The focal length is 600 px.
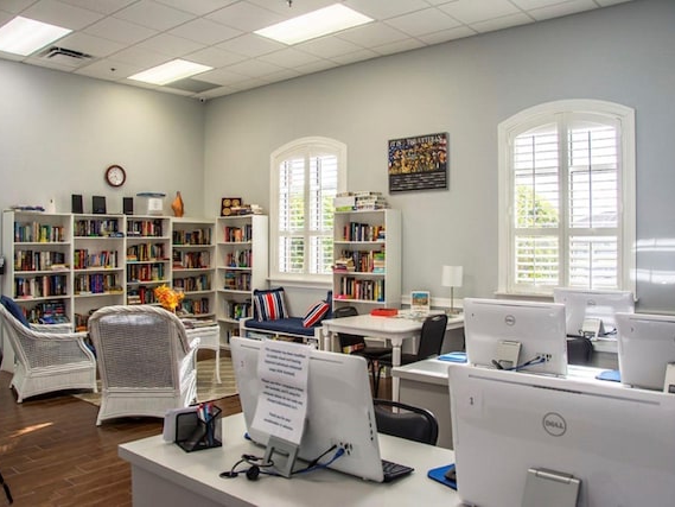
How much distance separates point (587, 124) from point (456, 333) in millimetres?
2375

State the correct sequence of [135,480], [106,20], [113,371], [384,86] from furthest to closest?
[384,86] → [106,20] → [113,371] → [135,480]

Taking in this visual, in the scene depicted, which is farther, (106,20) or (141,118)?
(141,118)

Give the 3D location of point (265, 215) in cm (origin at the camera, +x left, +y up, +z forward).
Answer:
(100, 52, 822)

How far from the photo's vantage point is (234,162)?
872cm

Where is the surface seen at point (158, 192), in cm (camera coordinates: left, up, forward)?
(255, 86, 852)

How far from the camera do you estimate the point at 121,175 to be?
816 cm

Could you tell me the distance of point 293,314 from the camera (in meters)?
7.95

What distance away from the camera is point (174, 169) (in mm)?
8782

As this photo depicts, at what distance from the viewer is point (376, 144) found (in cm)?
704

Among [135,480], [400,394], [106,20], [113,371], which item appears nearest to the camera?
[135,480]

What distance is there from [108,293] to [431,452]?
647cm

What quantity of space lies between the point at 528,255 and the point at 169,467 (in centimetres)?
461

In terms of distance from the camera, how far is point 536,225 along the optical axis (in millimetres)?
5807

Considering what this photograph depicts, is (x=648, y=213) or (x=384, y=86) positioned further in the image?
(x=384, y=86)

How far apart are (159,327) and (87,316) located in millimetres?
3315

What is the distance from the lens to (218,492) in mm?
1831

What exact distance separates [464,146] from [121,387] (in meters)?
4.07

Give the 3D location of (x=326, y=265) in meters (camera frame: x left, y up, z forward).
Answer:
(0.14, -0.15, 7.63)

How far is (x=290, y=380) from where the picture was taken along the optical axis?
1931 millimetres

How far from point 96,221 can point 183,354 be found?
3.58 meters

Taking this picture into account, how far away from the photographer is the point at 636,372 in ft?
8.87

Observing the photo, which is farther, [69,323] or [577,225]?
[69,323]
